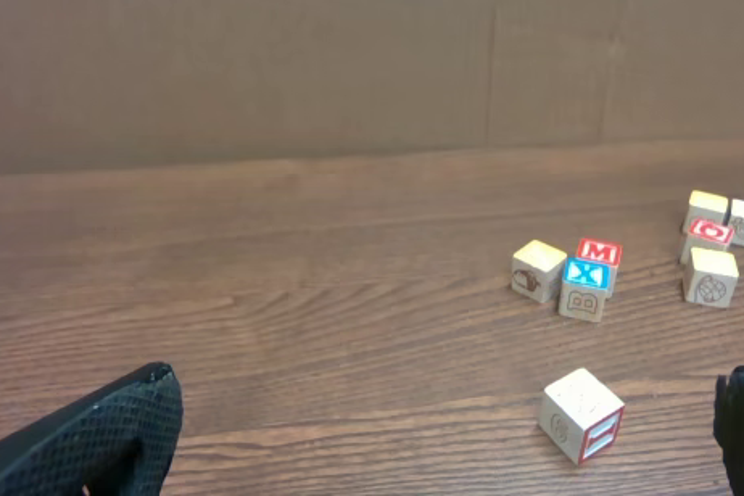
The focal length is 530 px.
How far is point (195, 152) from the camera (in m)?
0.596
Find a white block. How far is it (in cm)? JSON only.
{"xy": [582, 411], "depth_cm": 26.5}
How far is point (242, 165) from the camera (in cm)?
58.6
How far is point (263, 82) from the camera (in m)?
0.572
